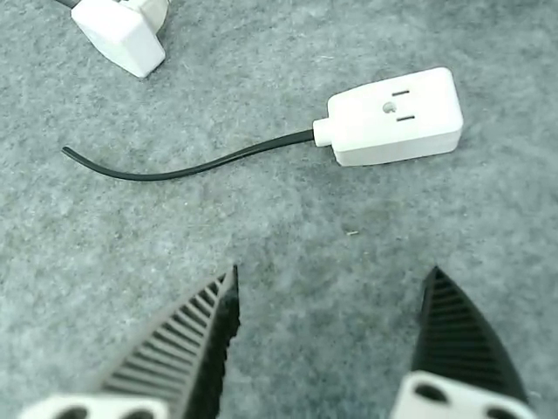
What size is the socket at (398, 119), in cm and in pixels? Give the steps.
True span ≈ 5.7 cm
Edge pixels: (314, 139), (460, 105)
Span in the image = √((460 − 314)² + (139 − 105)²) = 150 px
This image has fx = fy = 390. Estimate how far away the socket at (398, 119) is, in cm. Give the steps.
Distance from the camera = focal length × true span ÷ span in the image = 390 × 5.7 ÷ 150 = 14.8 cm
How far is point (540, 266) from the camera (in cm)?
14.1
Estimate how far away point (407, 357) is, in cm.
14.0
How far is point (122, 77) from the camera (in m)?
0.219
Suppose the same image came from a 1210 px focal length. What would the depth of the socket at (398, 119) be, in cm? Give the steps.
Distance from the camera = focal length × true span ÷ span in the image = 1210 × 5.7 ÷ 150 = 46.0 cm
